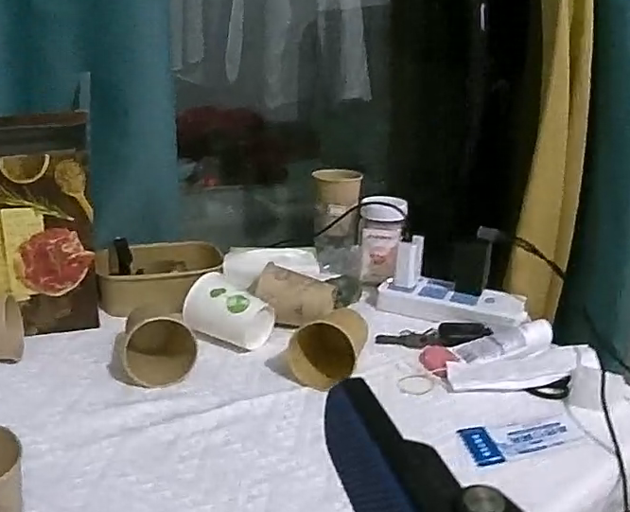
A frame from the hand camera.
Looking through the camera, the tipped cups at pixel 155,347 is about 566 mm away.
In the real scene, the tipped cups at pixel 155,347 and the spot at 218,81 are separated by 891 mm, point to point.
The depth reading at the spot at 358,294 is 753 mm.
